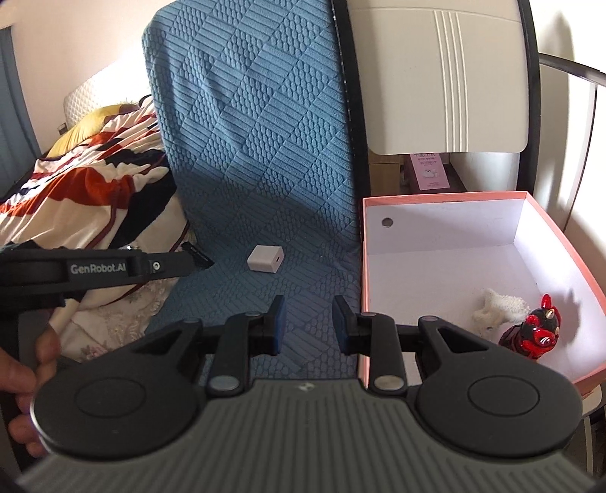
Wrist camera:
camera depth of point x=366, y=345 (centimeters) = 9.0
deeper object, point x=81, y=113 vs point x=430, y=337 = point x=81, y=113
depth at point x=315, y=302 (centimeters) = 43.8
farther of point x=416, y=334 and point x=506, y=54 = point x=506, y=54
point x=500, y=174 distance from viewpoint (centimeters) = 79.0
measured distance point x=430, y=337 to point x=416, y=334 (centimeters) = 1.0
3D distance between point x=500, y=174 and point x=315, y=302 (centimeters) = 80.6
